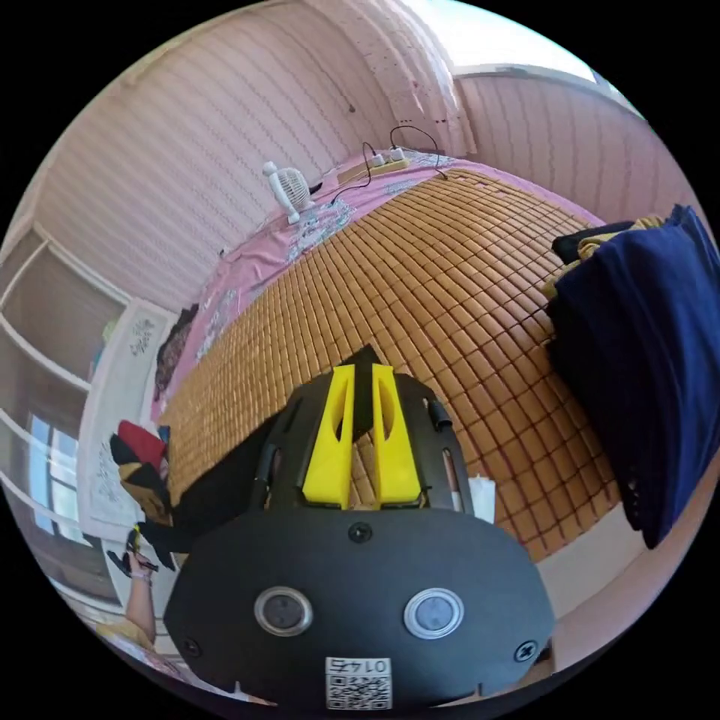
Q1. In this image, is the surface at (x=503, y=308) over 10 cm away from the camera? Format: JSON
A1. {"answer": true}

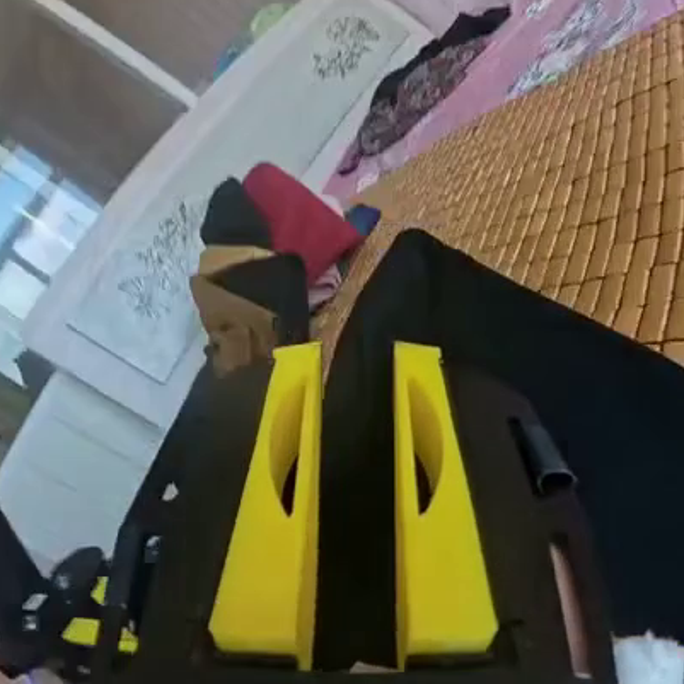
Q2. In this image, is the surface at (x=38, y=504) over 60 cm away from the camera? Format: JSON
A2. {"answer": true}

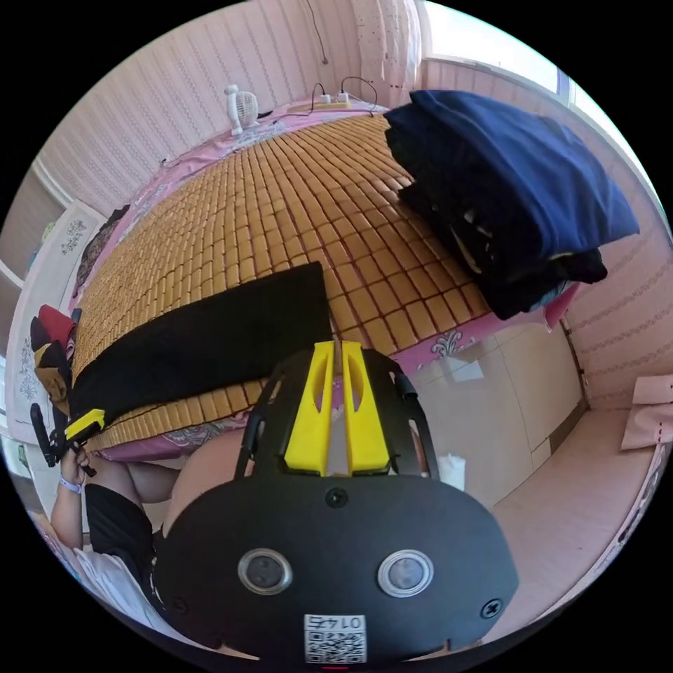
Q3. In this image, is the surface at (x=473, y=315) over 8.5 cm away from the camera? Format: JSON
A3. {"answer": true}

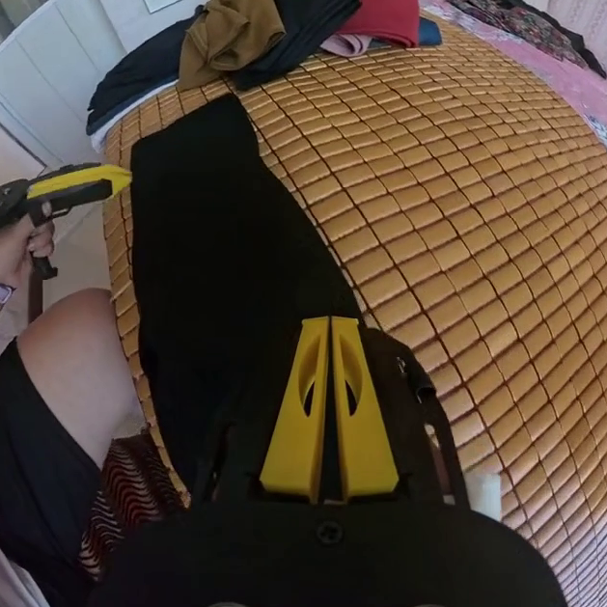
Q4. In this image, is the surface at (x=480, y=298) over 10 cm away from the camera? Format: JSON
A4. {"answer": true}

